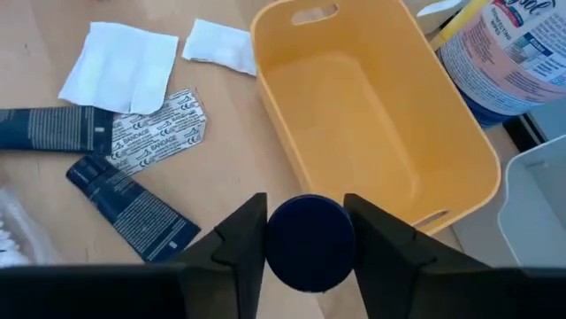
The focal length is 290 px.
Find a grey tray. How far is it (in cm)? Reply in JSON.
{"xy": [539, 199], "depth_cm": 30.9}
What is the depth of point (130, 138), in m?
0.249
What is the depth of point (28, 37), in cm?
25.9
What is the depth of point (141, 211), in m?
0.219
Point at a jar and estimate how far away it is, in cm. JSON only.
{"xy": [512, 53], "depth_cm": 20.3}
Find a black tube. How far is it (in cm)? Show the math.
Pixel: (310, 243)
Opposite edges: (310, 195), (310, 291)
Apparent size = 291 − 195 = 96 px
Physical size ≈ 2.9 cm
Distance = focal length × physical size ÷ apparent size = 290 × 2.9 ÷ 96 = 8.8 cm
